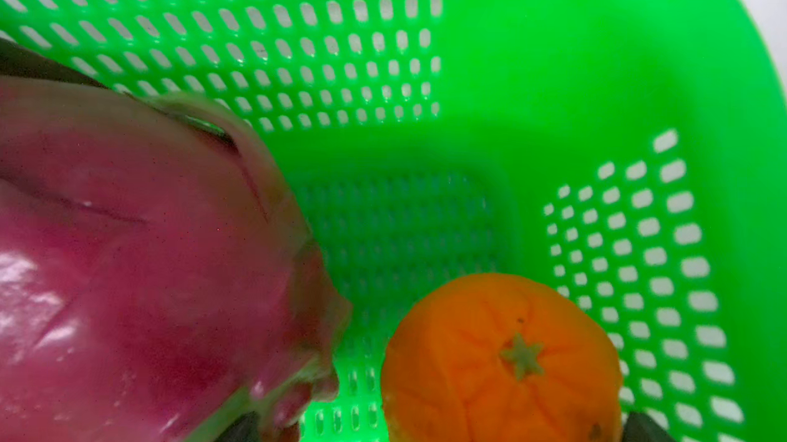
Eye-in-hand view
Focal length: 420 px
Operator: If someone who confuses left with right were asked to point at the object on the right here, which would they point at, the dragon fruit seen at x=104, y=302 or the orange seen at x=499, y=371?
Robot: the dragon fruit
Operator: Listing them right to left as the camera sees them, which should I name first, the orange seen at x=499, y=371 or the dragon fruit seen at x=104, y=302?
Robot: the orange
